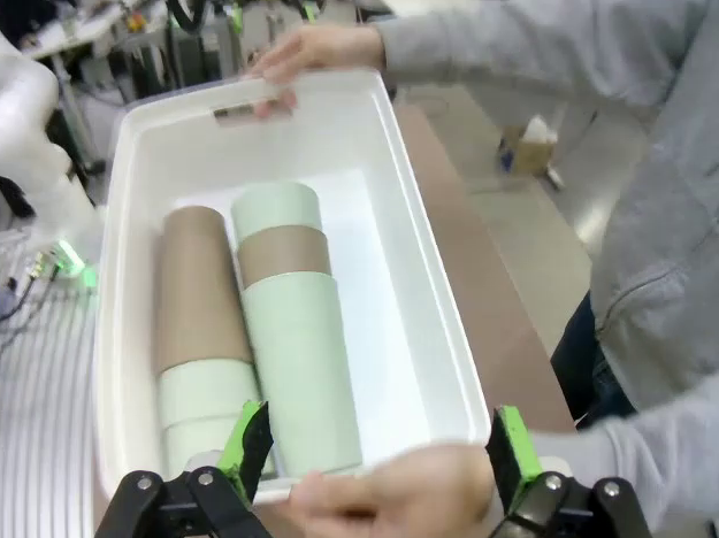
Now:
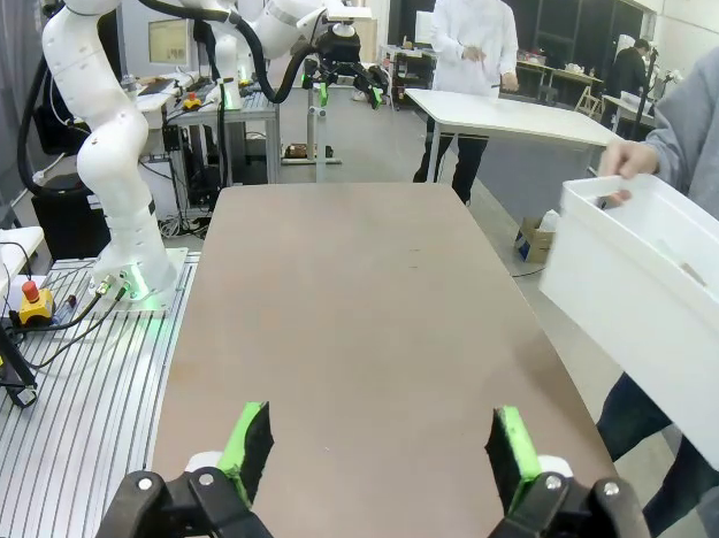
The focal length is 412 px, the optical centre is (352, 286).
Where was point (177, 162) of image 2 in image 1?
[128, 89]
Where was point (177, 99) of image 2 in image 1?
[124, 21]
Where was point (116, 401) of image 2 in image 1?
[65, 398]
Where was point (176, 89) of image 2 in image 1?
[122, 11]
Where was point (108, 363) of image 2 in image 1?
[52, 354]
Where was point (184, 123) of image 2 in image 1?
[132, 47]
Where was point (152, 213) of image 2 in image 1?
[72, 180]
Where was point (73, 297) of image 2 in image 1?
[12, 279]
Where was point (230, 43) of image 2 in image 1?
out of view
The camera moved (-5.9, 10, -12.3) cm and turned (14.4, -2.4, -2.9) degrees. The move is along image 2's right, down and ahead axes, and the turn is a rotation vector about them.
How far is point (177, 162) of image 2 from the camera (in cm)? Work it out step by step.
Match in image 1: (128, 89)
Lens distortion: too large to triangulate
Depth ≈ 229.8 cm
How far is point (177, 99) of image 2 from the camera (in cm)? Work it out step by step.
Match in image 1: (124, 21)
Lens distortion: too large to triangulate
Depth ≈ 235.4 cm
